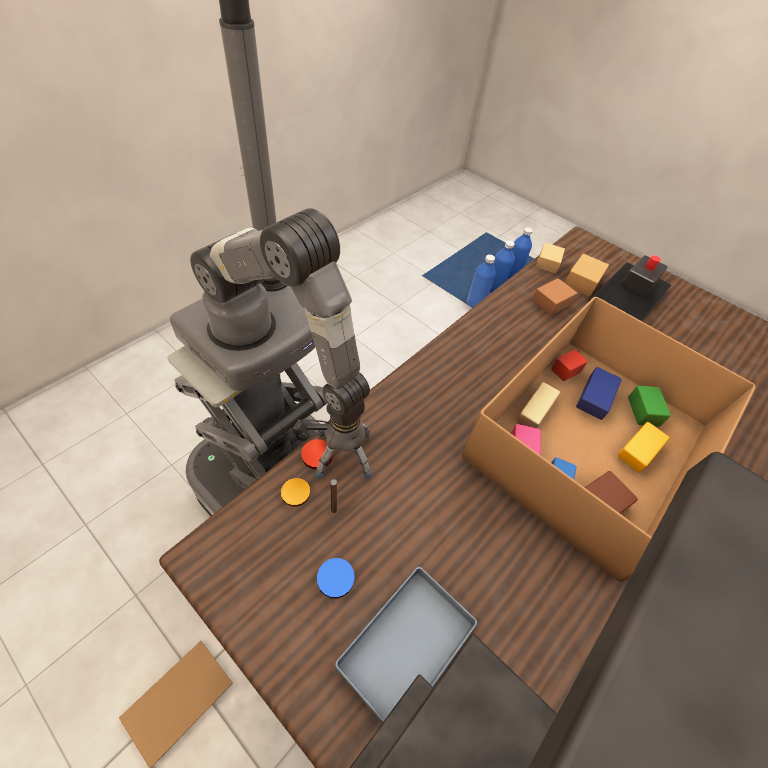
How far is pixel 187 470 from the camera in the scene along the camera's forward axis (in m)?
1.476

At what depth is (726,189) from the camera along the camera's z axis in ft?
7.831

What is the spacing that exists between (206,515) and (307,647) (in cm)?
98.8

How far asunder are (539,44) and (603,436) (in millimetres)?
2595

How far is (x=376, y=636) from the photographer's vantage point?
0.800 metres

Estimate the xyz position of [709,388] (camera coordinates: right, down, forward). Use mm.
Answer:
(777, 11, 1082)

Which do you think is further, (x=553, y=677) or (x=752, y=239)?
(x=752, y=239)

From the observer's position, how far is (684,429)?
3.718 ft

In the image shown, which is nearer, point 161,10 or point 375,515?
point 375,515

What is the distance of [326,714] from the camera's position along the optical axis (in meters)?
0.728

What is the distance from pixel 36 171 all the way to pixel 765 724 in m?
1.960

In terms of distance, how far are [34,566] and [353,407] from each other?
1.392 m

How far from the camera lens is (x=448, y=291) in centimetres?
249.8

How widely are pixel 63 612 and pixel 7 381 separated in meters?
0.940

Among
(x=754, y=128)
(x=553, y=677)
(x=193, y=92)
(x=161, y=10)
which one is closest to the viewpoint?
(x=553, y=677)

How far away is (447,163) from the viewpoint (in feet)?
10.487

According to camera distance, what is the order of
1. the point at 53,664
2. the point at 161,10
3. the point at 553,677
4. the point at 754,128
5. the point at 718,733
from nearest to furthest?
the point at 718,733 → the point at 553,677 → the point at 53,664 → the point at 161,10 → the point at 754,128

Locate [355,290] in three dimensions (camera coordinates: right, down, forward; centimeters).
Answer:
(-15.4, -50.5, 244.6)

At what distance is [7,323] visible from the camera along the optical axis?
1.653 metres

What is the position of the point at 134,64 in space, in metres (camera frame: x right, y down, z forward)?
(-0.816, -1.045, 1.481)

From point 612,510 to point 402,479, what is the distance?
41.2cm

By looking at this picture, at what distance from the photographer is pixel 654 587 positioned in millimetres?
124

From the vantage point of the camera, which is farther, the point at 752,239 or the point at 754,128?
the point at 752,239
